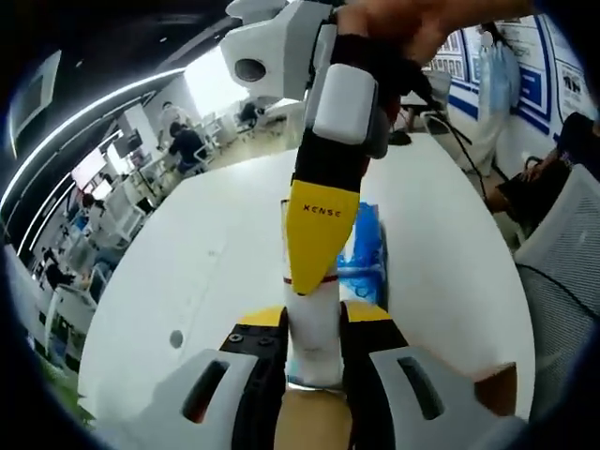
**farther from camera: the surface at [212, 204] or the surface at [187, 80]?**
the surface at [187, 80]

**I'd like the distance from the camera to the surface at [232, 97].**
around 3.93 meters

**What's the distance to the surface at [259, 153] from the camera position?**
around 2.97 meters

**Estimate depth: the surface at [229, 196].**
around 0.59 meters

